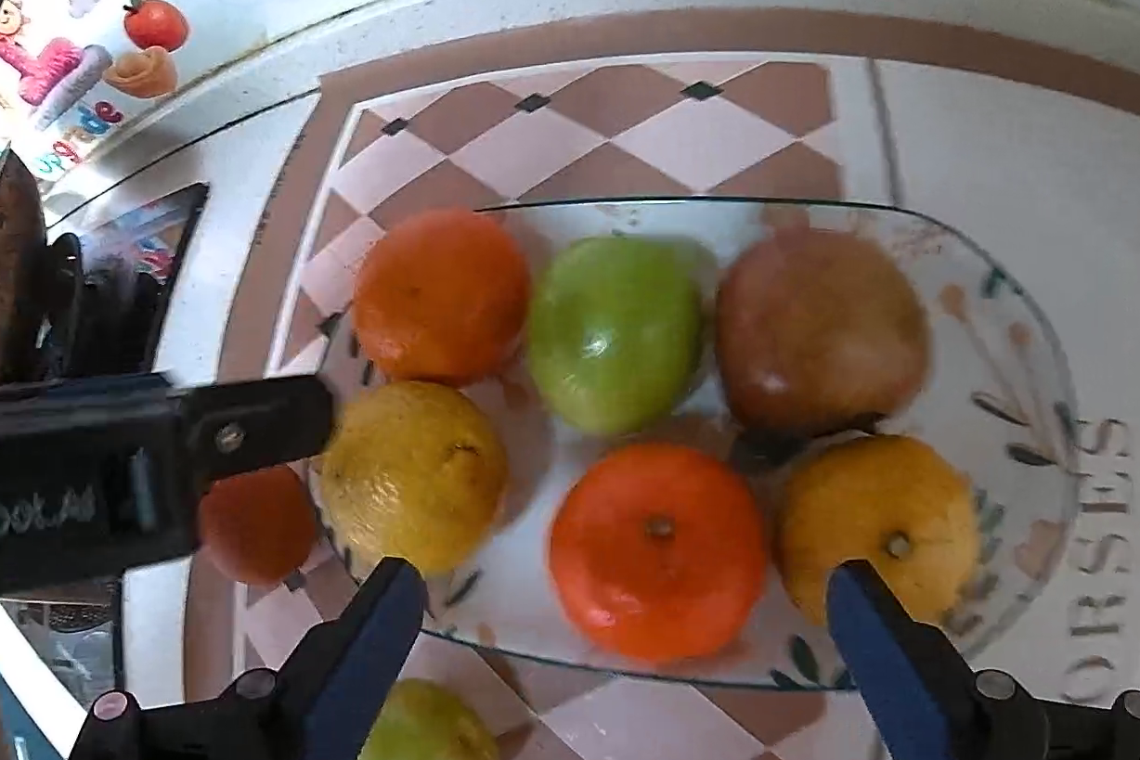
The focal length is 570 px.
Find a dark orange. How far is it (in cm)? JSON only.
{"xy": [256, 522], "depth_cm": 18.5}
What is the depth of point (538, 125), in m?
0.249
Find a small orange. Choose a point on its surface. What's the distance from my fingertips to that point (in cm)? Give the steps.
Where the fingertips would meet: at (628, 567), depth: about 12.9 cm
Small orange: at (657, 550), depth: about 13.9 cm
Forward = object depth - fingertip depth = 13.9 - 12.9 = 1.0 cm
Right of the fingertips: about 0.7 cm
Down from the fingertips: about -0.2 cm
Distance = sqrt(forward^2 + right^2 + down^2) = sqrt(1.0^2 + 0.7^2 + (-0.2)^2) = 1.2 cm
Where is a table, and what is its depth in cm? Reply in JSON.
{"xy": [674, 745], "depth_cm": 17.7}
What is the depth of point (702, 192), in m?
0.223
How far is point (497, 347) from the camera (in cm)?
18.5
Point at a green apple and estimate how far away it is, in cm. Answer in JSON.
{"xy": [423, 750], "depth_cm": 15.3}
